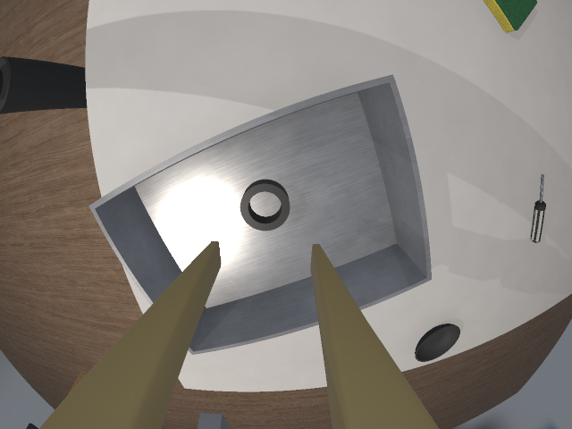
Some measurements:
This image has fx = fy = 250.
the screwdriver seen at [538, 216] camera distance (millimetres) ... 268
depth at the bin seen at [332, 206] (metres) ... 0.26
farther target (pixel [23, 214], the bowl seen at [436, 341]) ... pixel [23, 214]
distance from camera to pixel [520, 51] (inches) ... 8
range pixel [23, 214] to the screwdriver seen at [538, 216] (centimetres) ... 216
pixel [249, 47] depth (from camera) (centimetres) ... 20
